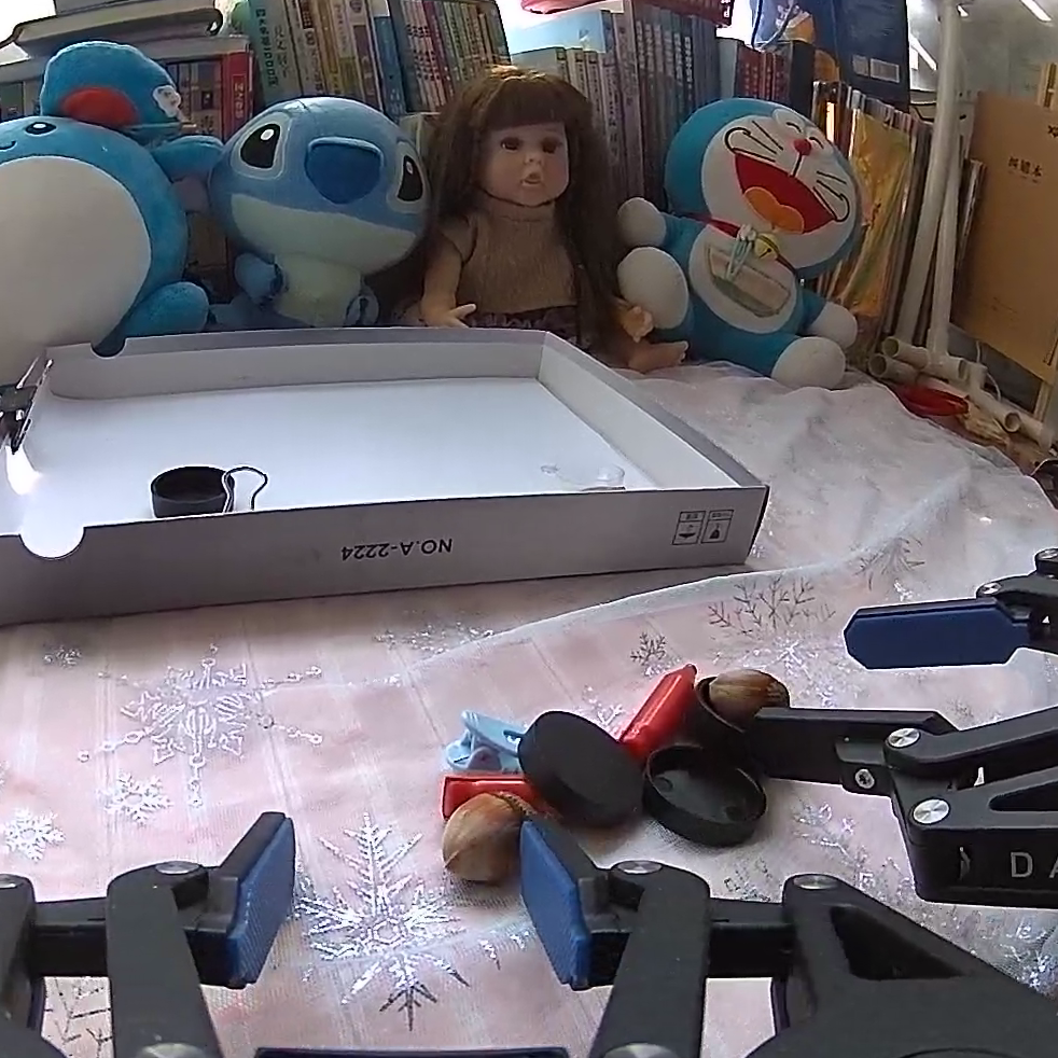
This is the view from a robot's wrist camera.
Comparing closeness to the camera, which of these claims is a mistake: the doll located at 526,237 is nearer or the blue clip located at 484,748 is nearer?
Answer: the doll is nearer
If a robot cleared objects in order of distance from the camera, nearest first, would the round black plastic cap located at 586,777 be cleared before the doll located at 526,237?
Answer: yes
If this photo were turned upside down, which would then appear lower in it: the round black plastic cap located at 586,777 or the doll located at 526,237?
Answer: the doll
